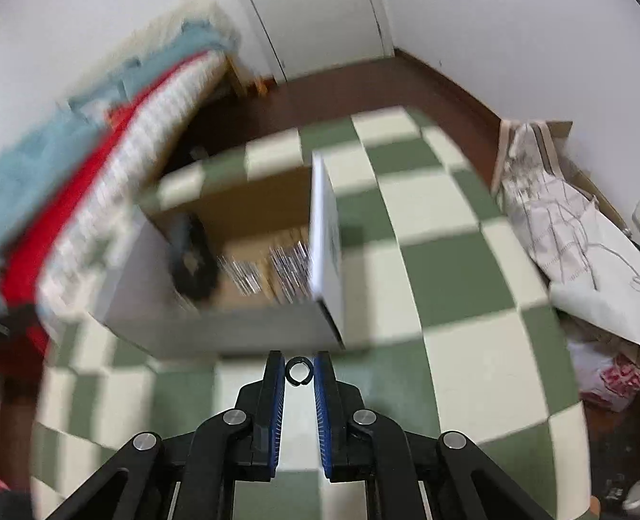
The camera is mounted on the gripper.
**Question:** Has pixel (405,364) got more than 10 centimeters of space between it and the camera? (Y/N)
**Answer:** Y

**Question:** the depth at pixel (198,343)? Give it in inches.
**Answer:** 7.6 inches

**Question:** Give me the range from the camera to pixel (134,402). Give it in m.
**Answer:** 0.201 meters

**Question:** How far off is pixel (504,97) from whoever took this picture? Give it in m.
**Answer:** 0.829 meters

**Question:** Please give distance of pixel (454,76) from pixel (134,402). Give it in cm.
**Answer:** 166.9 centimeters

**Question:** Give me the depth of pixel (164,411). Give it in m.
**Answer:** 0.191 meters

